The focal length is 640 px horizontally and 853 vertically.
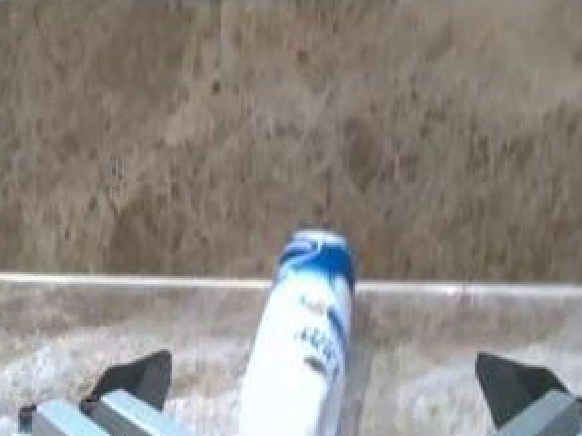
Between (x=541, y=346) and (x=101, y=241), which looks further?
(x=101, y=241)

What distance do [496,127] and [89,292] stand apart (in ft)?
0.751

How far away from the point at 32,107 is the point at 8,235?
6.1 cm

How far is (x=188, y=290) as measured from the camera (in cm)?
35.9

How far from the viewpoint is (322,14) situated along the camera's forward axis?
1.055ft

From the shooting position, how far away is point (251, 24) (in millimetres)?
327

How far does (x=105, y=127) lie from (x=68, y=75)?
29 millimetres

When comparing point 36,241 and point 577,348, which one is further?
point 36,241

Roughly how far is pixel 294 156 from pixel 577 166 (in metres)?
0.144

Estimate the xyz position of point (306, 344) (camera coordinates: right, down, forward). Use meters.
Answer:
(0.006, 0.034, 0.239)

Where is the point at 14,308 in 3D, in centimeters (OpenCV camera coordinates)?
(-15.0, 3.7, 35.1)

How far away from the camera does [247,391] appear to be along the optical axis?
23.0cm

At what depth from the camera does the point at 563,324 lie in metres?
0.319

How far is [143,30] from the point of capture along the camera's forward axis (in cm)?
33.4

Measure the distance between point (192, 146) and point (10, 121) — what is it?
10.4cm

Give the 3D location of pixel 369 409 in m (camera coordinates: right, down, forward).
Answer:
(0.033, 0.060, 0.273)

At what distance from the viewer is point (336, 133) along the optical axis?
0.336m

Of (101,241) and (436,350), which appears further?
(101,241)

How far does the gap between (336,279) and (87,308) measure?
14.5cm

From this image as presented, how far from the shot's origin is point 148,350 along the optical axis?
31.4 cm

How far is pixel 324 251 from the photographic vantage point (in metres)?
0.298
